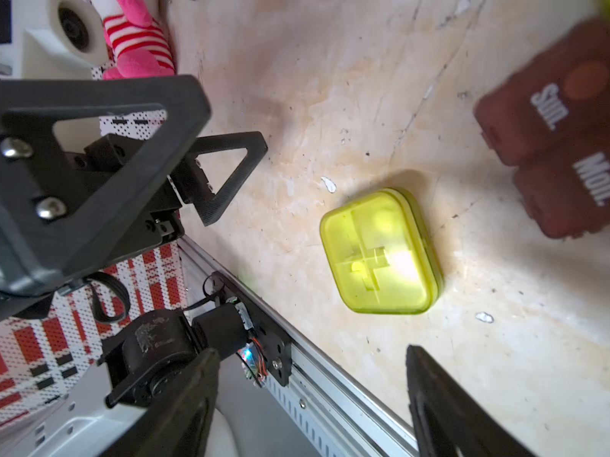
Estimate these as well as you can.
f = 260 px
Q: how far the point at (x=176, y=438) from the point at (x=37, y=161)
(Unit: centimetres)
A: 9.8
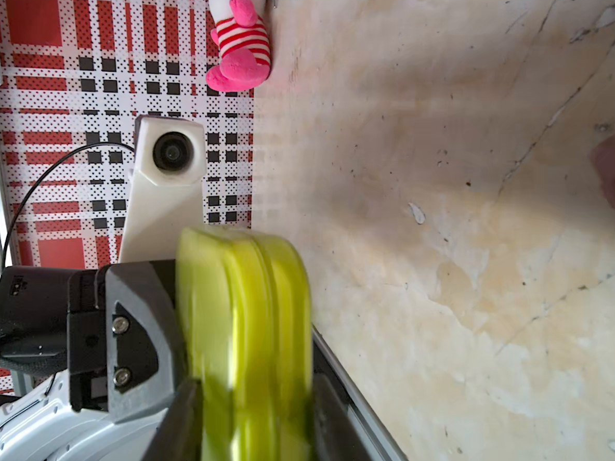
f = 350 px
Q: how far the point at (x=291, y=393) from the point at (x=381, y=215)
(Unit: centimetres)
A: 20.0
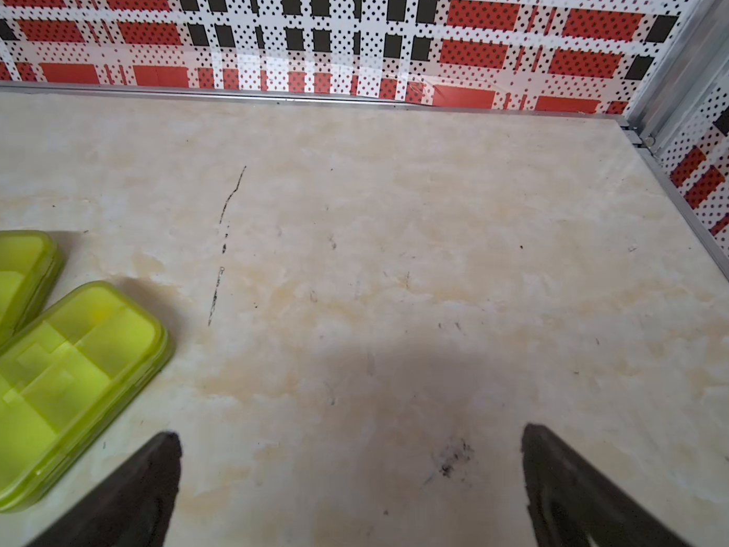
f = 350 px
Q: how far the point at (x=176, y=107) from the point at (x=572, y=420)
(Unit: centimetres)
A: 42.1
